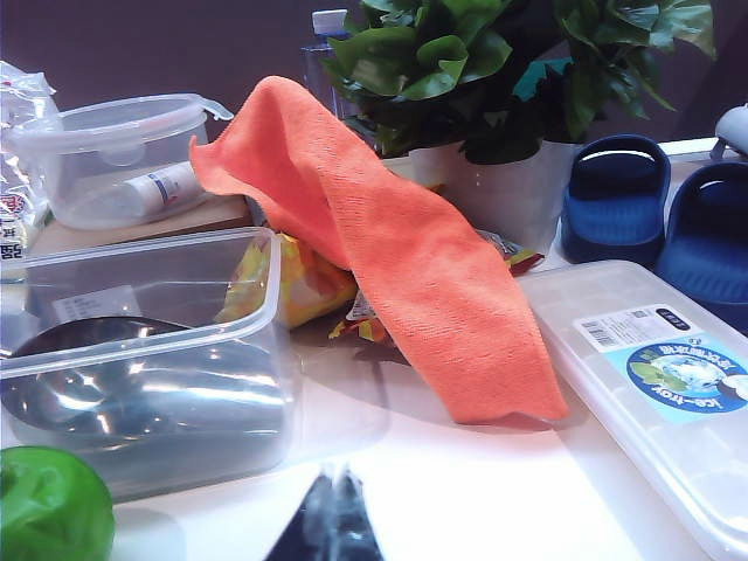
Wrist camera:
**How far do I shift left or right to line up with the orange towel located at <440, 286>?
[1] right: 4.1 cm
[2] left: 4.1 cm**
1

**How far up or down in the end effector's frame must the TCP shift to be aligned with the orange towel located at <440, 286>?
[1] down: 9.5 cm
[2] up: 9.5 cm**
1

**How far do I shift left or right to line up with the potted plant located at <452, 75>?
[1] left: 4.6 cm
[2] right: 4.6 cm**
2

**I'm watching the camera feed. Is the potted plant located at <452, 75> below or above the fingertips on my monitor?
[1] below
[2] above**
2

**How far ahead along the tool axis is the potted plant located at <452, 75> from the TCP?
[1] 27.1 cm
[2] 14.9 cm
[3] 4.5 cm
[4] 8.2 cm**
1

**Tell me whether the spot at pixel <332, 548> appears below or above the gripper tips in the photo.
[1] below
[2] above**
1

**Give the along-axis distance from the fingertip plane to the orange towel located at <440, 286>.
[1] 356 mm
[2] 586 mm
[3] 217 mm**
3

